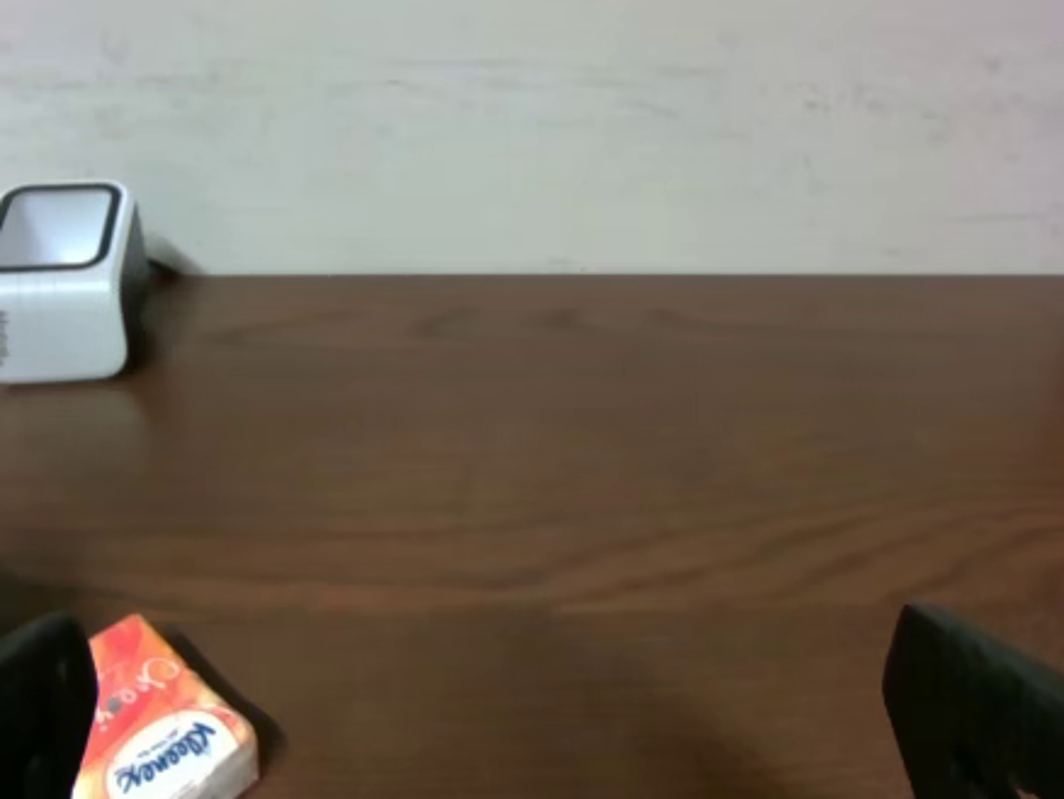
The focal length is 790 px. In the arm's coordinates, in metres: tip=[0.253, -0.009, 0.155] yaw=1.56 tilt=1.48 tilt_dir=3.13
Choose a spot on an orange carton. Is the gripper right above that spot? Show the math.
Orange carton: at (168, 768)
Going straight down, the gripper lands: below the picture
Error right in the picture ~ -0.091 m
Error up in the picture ~ 0.080 m
Picture right, in the arm's axes = (cos(yaw), sin(yaw)) = (cos(1.56), sin(1.56)) = (0.011, 1.000)
Picture up, in the arm's axes = (-sin(yaw), cos(yaw)) = (-1.000, 0.011)
Move = error right * picture right + error up * picture up = -0.091 * (0.011, 1.000) + 0.080 * (-1.000, 0.011) = (-0.081, -0.090) m
New position = tip + move = (0.253, -0.009) + (-0.081, -0.090) = (0.172, -0.099) m
Length of the move = sqrt((-0.081)**2 + (-0.090)**2) = 0.121 m
Lined up (within 0.02 m)? 0.121 >= 0.02, so no
